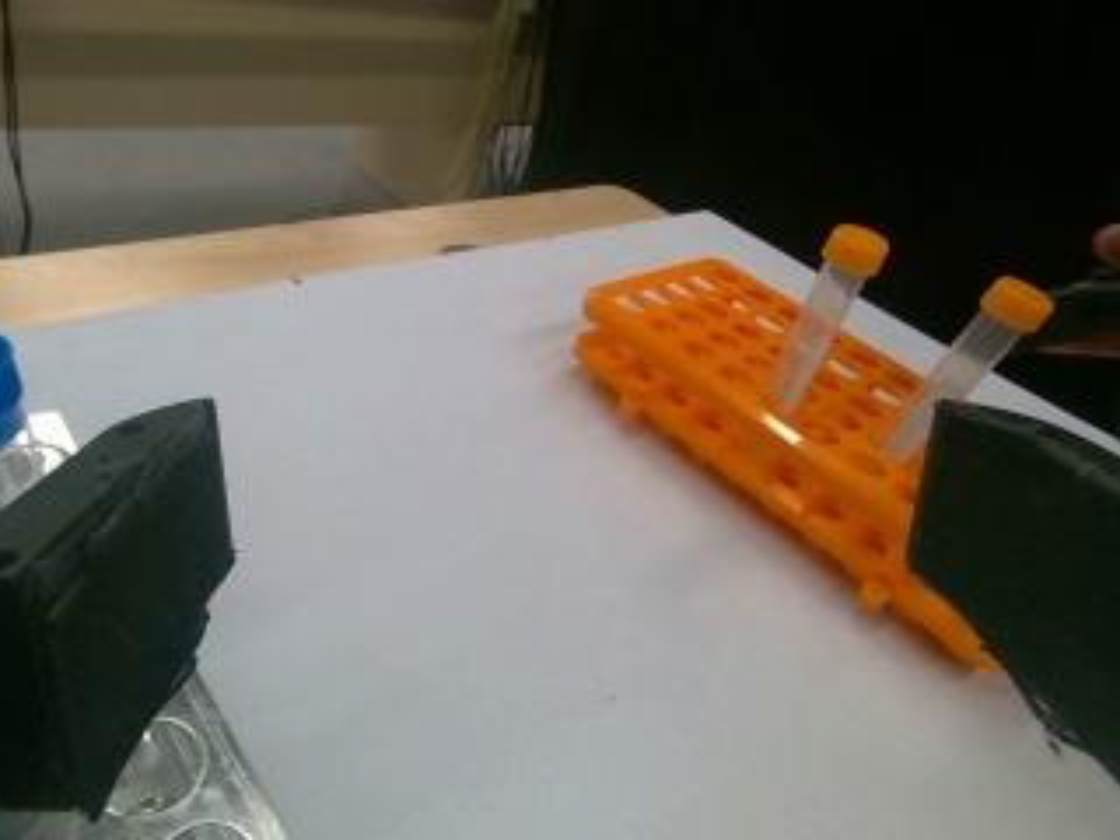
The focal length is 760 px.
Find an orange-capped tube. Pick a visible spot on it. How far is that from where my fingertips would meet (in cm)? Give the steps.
Where the fingertips would meet: pixel (557, 433), depth ≈ 11.2 cm
Orange-capped tube: pixel (1013, 316), depth ≈ 27.5 cm
Forward = object depth - fingertip depth = 27.5 - 11.2 = 16.3 cm
Right of the fingertips ≈ 18.1 cm
Down from the fingertips ≈ -4.0 cm
Straight-line distance = √(forward² + right² + down²) = √(16.3² + 18.1² + (-4.0)²) = 24.7 cm
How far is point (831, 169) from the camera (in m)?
1.19
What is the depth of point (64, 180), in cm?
190.8
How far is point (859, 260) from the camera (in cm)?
28.4
